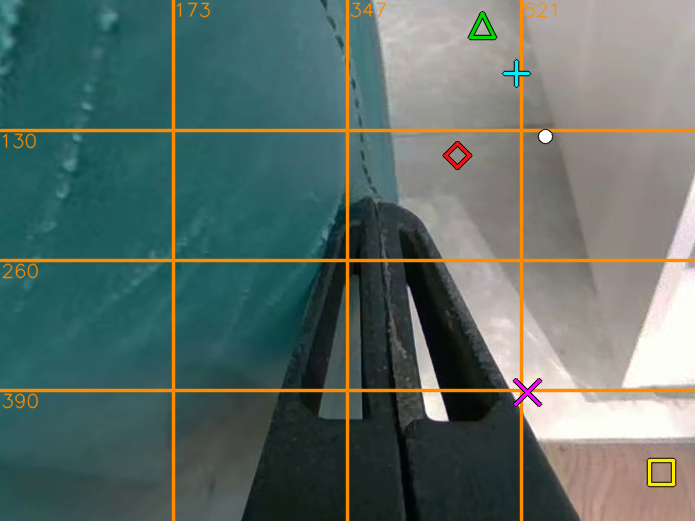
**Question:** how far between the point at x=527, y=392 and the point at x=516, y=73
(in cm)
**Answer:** Estimated: 67 cm.

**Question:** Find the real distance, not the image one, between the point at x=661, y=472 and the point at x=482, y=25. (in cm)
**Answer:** Roughly 94 cm in a straight line.

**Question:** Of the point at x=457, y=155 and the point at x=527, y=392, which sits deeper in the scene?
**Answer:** My answer is the point at x=457, y=155.

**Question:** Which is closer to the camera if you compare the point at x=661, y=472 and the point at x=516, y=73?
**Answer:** Looks like the point at x=661, y=472.

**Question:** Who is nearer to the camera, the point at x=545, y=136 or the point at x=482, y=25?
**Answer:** I'd say the point at x=545, y=136.

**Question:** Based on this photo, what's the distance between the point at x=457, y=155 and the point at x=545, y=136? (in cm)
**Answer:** I'd say 15 cm.

